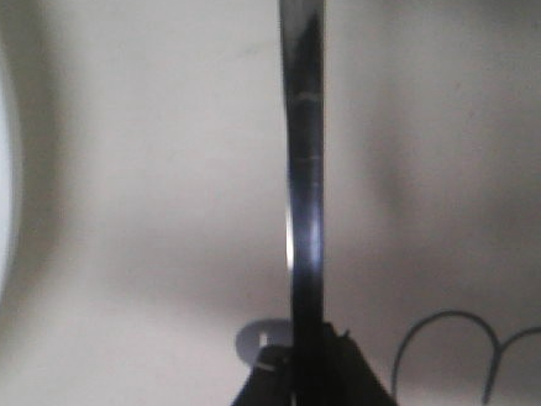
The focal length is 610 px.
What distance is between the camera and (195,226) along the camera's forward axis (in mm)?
157

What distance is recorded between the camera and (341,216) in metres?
0.15

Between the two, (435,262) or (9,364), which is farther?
(9,364)

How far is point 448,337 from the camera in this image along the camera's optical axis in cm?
15.3

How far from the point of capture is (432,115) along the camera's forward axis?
145 millimetres

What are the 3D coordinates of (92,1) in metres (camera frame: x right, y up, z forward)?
(-0.043, 0.048, 0.151)

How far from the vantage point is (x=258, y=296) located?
15.8cm

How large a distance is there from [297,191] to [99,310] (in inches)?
3.04

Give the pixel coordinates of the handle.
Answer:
[305,188]

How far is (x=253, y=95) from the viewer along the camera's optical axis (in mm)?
150

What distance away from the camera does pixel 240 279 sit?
0.16 m

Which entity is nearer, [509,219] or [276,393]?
[276,393]

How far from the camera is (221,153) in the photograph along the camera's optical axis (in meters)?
0.15

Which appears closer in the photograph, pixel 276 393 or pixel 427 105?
pixel 276 393

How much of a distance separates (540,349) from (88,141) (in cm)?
12.6

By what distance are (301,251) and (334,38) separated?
5.6 centimetres

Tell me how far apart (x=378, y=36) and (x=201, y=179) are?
5.5 cm

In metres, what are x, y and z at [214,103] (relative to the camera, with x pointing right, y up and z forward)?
(-0.014, 0.025, 0.151)
